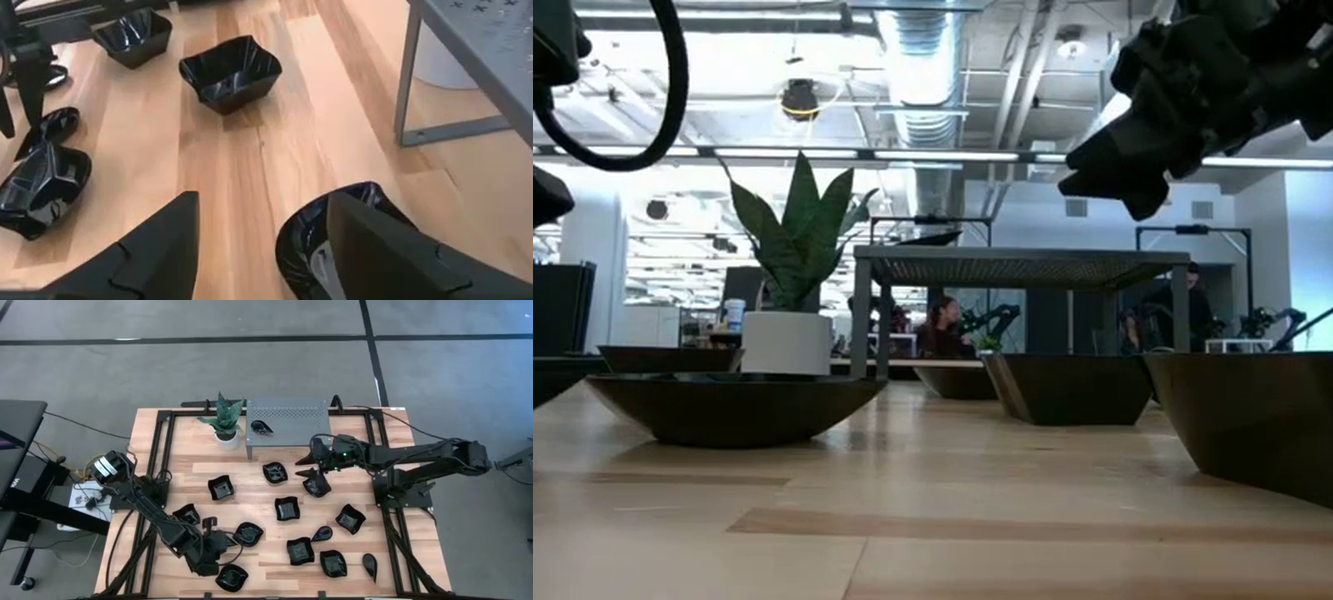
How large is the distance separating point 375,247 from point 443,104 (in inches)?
12.83

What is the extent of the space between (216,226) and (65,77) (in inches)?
12.17

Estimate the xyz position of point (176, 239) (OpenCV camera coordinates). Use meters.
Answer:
(-0.017, 0.017, 0.077)

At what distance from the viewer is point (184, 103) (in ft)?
1.382

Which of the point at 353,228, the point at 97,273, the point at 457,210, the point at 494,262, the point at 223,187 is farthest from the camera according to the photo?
the point at 223,187

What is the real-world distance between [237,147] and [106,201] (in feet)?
0.410

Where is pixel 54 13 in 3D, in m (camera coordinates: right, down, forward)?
(-0.331, -0.213, 0.593)

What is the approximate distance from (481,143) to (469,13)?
0.147m

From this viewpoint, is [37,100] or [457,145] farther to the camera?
[37,100]

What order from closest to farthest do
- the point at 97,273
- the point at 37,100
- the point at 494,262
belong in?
the point at 97,273, the point at 494,262, the point at 37,100

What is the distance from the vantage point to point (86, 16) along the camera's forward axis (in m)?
0.572

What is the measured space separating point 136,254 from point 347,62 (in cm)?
39.5

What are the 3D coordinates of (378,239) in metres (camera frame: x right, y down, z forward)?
(0.021, 0.017, 0.080)

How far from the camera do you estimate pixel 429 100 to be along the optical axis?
0.377 meters

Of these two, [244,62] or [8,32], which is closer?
[8,32]

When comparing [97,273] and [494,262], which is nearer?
[97,273]

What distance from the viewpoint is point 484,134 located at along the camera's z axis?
0.342 meters

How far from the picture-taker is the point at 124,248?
71 millimetres

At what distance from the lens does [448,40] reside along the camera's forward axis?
220mm

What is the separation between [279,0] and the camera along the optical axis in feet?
1.808

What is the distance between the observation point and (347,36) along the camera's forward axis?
0.466m

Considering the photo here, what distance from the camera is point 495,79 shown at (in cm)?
18.6

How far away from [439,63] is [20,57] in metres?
0.395
